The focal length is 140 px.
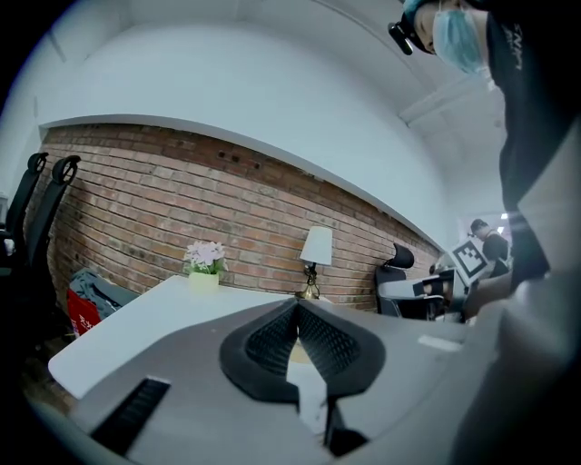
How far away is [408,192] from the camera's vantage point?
964mm

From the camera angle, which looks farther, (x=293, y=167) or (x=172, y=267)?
(x=293, y=167)

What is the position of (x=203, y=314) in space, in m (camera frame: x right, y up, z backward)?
(-0.264, -0.249, -0.332)

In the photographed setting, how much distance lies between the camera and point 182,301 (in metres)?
0.351

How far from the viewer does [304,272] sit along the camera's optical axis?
0.756 m

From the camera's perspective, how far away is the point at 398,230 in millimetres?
1122

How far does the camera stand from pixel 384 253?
1.033 metres

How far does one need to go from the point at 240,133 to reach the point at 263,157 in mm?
198

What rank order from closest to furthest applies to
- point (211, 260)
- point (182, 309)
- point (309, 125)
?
1. point (182, 309)
2. point (211, 260)
3. point (309, 125)

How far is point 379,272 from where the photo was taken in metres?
0.841

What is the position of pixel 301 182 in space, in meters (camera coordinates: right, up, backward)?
(0.057, 0.290, -0.769)

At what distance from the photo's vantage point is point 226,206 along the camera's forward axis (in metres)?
0.621

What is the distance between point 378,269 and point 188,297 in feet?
3.517

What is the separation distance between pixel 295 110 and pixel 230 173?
49.5cm

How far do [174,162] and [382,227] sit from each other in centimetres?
147.6

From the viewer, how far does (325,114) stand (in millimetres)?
665

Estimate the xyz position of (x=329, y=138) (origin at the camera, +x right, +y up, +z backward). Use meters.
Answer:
(0.208, 0.526, -0.671)

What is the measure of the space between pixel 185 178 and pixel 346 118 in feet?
3.350

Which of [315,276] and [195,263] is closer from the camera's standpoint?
[195,263]

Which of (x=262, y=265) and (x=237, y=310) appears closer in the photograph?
(x=237, y=310)

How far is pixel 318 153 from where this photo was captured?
647mm

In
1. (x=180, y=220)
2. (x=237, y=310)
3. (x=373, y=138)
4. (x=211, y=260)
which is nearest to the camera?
(x=237, y=310)

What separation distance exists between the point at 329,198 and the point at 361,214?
0.308 m
